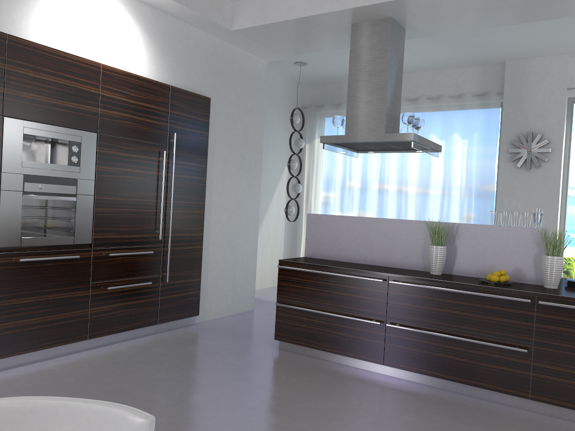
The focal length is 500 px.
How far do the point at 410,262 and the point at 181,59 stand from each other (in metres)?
3.07

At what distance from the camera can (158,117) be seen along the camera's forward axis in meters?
4.85

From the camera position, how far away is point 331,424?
124 inches

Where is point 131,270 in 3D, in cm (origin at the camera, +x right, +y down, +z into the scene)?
(-147, 51, 468)

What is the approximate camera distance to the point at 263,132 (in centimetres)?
640

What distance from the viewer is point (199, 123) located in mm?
5329

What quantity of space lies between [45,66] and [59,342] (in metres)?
2.22

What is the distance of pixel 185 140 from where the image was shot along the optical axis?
5.17 m

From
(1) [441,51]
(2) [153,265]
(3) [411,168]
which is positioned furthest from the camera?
(3) [411,168]

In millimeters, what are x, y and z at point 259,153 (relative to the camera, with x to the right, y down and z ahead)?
(-362, -792, 6355)

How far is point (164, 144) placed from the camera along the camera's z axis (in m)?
4.94

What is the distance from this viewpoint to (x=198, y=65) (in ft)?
17.6

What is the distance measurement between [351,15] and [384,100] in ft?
2.83

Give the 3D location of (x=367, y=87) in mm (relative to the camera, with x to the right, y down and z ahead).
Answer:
(774, -1241, 4818)

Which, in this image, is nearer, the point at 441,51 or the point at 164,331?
the point at 164,331

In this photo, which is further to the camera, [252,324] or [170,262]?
[252,324]

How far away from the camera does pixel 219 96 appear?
223 inches

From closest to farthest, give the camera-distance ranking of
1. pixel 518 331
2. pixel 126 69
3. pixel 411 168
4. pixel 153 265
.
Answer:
pixel 518 331
pixel 126 69
pixel 153 265
pixel 411 168

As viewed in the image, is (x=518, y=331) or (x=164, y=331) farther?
(x=164, y=331)

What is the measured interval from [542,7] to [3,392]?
17.0ft

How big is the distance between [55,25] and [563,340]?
4.47m

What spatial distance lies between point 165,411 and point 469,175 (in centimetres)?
544

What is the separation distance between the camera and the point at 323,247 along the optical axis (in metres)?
4.98
